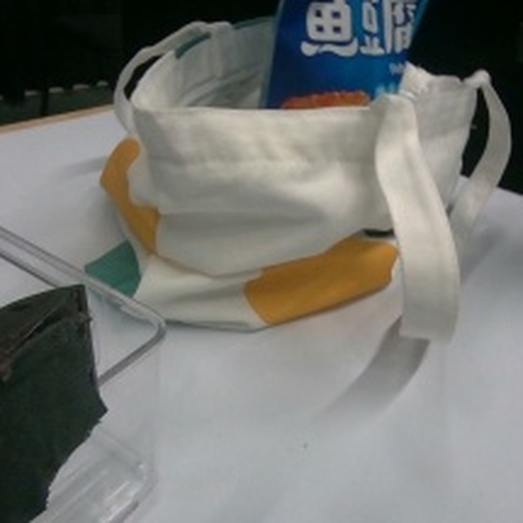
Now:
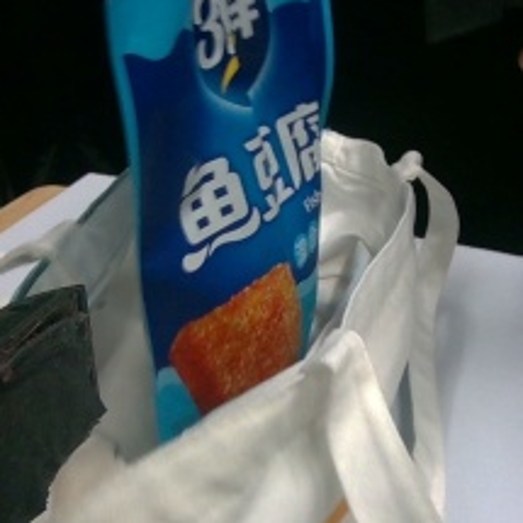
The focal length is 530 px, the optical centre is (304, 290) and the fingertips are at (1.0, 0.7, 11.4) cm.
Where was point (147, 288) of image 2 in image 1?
[275, 46]
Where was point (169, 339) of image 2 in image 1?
[279, 99]
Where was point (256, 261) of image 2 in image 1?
[347, 78]
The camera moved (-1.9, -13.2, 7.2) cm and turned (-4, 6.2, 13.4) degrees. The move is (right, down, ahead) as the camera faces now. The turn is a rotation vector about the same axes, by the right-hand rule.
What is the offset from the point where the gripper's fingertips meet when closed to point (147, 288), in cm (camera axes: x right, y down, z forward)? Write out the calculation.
Same point in image 1: (275, 46)
Lens distortion: small
Without the rotation = (275, 46) rotated by (4, -6.2, -13.4) degrees = (152, 16)
Disparity in y = 16 - 288 = -272 px
Pixels from centre = 16 - 290 = -274 px
Depth = (focal length · move down - pixels from centre · move ahead) / disparity = (530 · (-13.2) - (-274) · 7.2) / (-272) = (-6996 - (-1972.8)) / (-272) = -5023.2 / (-272) = 18.5 cm
Right of the camera = (x - centre x) · depth / focal length = (147 - 304) · 18.5 / 530 = -5.5 cm
Down from the camera = (y - centre y) · depth / focal length = (288 - 290) · 18.5 / 530 = -0.1 cm
Offset = (right, down, depth) - fingertips = (-5.5, -0.1, 18.5) - (1.0, 0.7, 11.4) = (-6.5, -0.8, 7.1) cm
Between the fingers? no
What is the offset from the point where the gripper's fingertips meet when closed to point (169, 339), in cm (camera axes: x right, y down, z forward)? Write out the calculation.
Same point in image 1: (279, 99)
Lens distortion: small
Without the rotation = (279, 99) rotated by (4, -6.2, -13.4) degrees = (170, 71)
Disparity in y = 71 - 339 = -268 px
Pixels from centre = 71 - 290 = -219 px
Depth = (focal length · move down - pixels from centre · move ahead) / disparity = (530 · (-13.2) - (-219) · 7.2) / (-268) = (-6996 - (-1576.8)) / (-268) = -5419.2 / (-268) = 20.2 cm
Right of the camera = (x - centre x) · depth / focal length = (169 - 304) · 20.2 / 530 = -5.1 cm
Down from the camera = (y - centre y) · depth / focal length = (339 - 290) · 20.2 / 530 = 1.9 cm
Offset = (right, down, depth) - fingertips = (-5.1, 1.9, 20.2) - (1.0, 0.7, 11.4) = (-6.1, 1.2, 8.8) cm
Between the fingers? no
